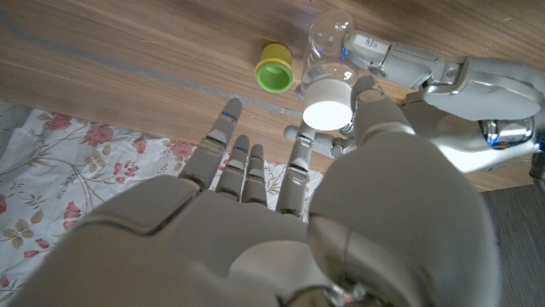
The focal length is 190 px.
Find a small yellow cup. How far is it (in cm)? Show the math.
Pixel: (273, 67)
Opposite edges: (255, 68), (291, 68)
Apparent size = 291 − 255 = 36 px
Actual size ≈ 4.6 cm
Depth = focal length × actual size / apparent size = 190 × 4.6 / 36 = 24.3 cm
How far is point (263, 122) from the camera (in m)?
0.421
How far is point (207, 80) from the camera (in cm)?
32.3
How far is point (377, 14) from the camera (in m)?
0.211
